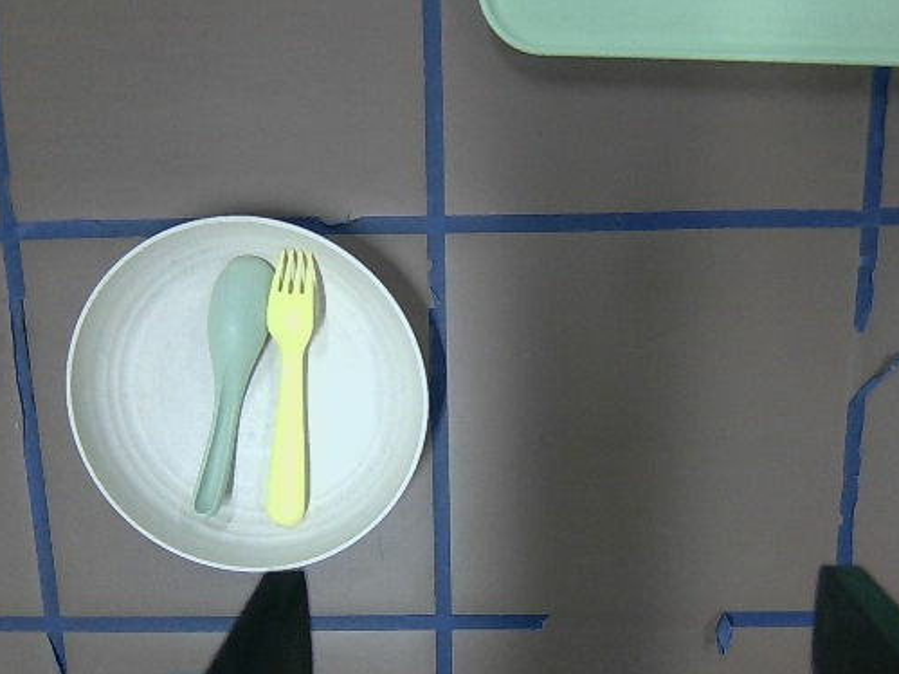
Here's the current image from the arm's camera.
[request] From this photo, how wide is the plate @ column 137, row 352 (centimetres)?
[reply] Just about 20.0 centimetres.
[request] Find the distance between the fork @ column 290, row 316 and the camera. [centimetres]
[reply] Its depth is about 46.1 centimetres.
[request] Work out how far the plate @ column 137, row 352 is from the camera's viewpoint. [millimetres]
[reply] Approximately 484 millimetres.
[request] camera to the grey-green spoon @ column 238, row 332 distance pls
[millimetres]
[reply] Roughly 466 millimetres.
